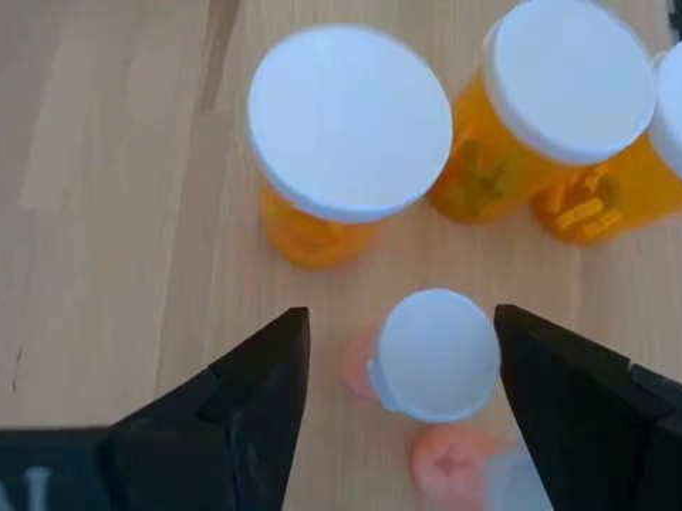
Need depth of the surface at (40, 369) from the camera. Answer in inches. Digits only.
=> 10.2
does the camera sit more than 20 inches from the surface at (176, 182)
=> nope
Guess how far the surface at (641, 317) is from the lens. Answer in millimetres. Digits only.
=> 174
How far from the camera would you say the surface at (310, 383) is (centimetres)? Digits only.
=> 14.7
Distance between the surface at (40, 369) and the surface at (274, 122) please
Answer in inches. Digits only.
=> 9.6
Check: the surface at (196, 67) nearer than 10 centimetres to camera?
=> nope
